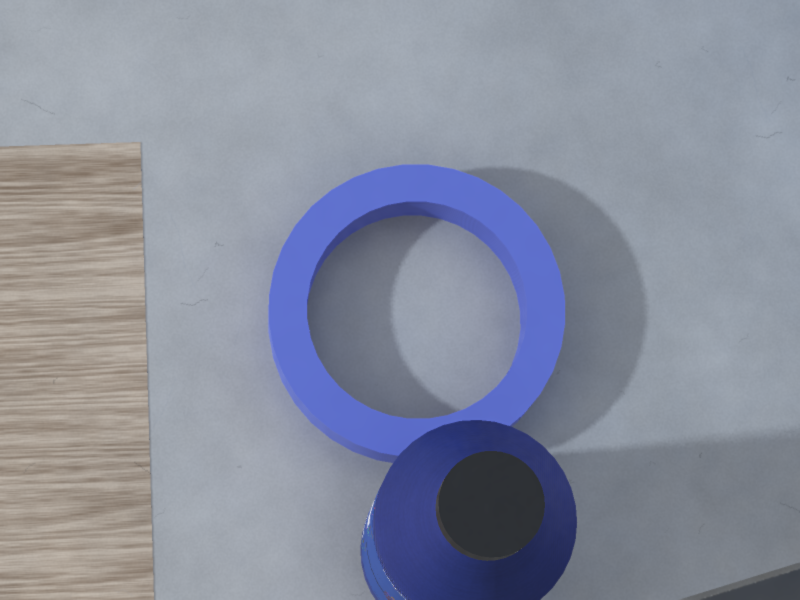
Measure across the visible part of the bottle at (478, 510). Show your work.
Real size ~ 6.2 cm
Opposite edges: (370, 510), (575, 510)
Size in the image = 575 - 370 = 205 px
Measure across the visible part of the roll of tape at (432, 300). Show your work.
Real size ~ 10.3 cm
Opposite edges: (272, 350), (556, 263)
Size in the image = sqrt((556 - 272)**2 + (350 - 263)**2) = 297 px
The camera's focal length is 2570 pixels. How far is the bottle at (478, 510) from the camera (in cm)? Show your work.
Distance = focal length * real size / size in the image = 2570 * 6.2 / 205 = 77.7 cm
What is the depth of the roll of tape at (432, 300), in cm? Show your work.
Distance = focal length * real size / size in the image = 2570 * 10.3 / 297 = 89.1 cm
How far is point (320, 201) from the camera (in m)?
0.89
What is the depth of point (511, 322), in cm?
90.8
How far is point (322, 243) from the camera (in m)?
0.89
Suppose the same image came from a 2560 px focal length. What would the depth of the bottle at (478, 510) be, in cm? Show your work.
Distance = focal length * real size / size in the image = 2560 * 6.2 / 205 = 77.4 cm
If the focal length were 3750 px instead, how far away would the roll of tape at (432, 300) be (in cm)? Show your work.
Distance = focal length * real size / size in the image = 3750 * 10.3 / 297 = 130.1 cm
